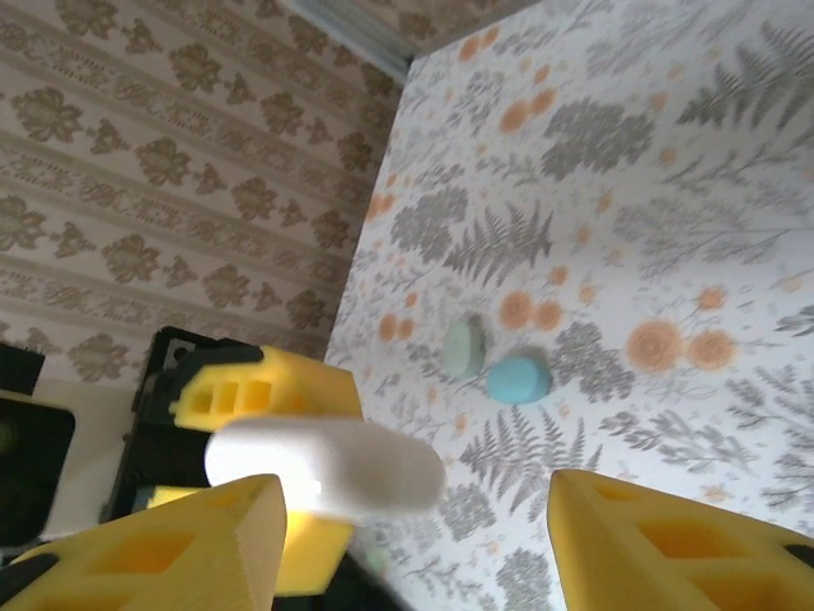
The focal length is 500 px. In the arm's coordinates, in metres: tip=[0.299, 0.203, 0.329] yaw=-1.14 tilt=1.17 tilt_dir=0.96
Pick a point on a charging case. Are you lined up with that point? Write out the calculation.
Charging case: pixel (518, 379)
Going straight down, the gripper lands: right of the picture
Offset right in the picture ≈ -0.190 m
Offset up in the picture ≈ 0.135 m
Picture right, in the arm's axes = (cos(yaw), sin(yaw)) = (cos(-1.14), sin(-1.14)) = (0.418, -0.909)
Picture up, in the arm's axes = (-sin(yaw), cos(yaw)) = (0.909, 0.418)
Move = offset right × picture right + offset up × picture up = -0.190 × (0.418, -0.909) + 0.135 × (0.909, 0.418) = (0.043, 0.229) m
Goal = tip + move = (0.299, 0.203) + (0.043, 0.229) = (0.342, 0.432) m
Distance to move = √(0.043² + 0.229²) = 0.233 m
Lined up (within 0.02 m)? 0.233 ≥ 0.02, so no
